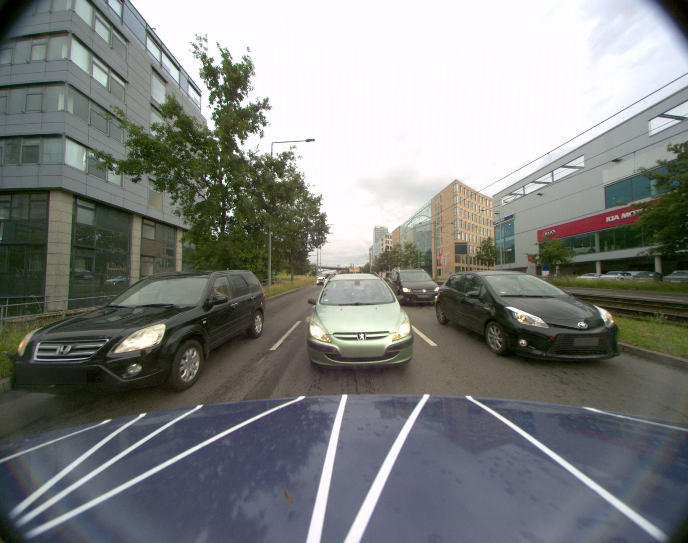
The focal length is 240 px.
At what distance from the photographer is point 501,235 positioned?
37.3m

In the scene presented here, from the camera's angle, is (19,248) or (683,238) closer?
(19,248)

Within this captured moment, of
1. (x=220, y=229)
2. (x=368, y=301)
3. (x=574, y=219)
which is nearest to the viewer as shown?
(x=368, y=301)

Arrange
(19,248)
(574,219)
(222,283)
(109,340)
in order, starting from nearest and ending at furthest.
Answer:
(109,340), (222,283), (19,248), (574,219)

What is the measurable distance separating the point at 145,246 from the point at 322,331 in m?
25.1

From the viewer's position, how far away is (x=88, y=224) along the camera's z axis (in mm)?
16940

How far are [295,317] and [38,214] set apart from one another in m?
22.9

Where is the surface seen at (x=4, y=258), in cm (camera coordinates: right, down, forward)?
(-2488, -116, 1764)

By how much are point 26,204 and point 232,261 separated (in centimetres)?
1798

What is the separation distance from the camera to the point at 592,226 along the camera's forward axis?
3321 cm

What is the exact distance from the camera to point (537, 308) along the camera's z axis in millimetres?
4167

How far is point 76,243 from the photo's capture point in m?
16.1

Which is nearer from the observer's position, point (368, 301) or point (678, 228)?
point (368, 301)

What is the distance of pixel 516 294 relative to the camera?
214 inches

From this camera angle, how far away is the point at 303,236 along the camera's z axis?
28.9 m

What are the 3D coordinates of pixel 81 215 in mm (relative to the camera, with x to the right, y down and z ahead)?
(-17917, -3982, 16419)

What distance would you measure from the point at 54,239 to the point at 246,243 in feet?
43.6

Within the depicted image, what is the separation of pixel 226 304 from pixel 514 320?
5163 mm

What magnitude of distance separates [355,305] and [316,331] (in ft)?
7.12

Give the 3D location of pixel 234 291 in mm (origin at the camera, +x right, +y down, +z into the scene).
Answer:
(-2342, 367, 5107)

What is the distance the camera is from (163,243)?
23.3m

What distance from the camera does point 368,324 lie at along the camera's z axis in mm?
3842
